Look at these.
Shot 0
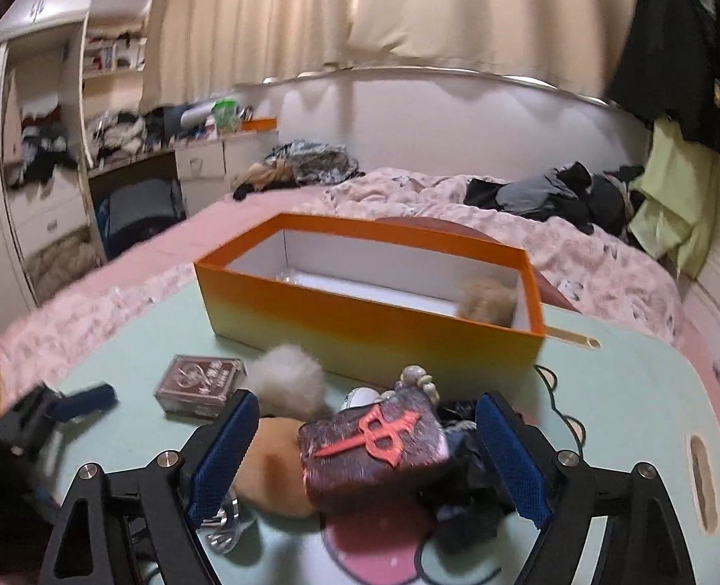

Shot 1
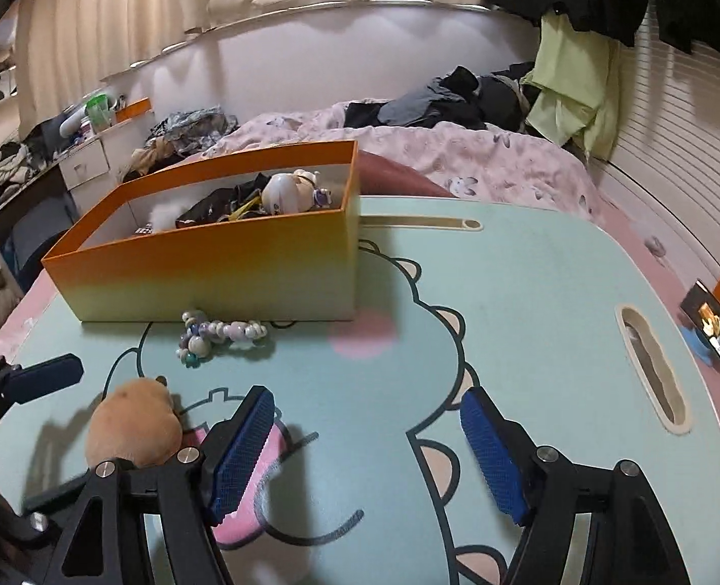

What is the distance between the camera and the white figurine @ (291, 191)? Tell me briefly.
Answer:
The white figurine @ (291, 191) sits about 17.1 centimetres away.
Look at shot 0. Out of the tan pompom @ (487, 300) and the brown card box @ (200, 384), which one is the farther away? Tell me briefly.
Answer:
That would be the tan pompom.
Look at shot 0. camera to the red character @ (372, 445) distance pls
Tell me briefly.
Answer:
Close to 10.3 centimetres.
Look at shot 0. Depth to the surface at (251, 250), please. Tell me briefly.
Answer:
It's 26.5 centimetres away.
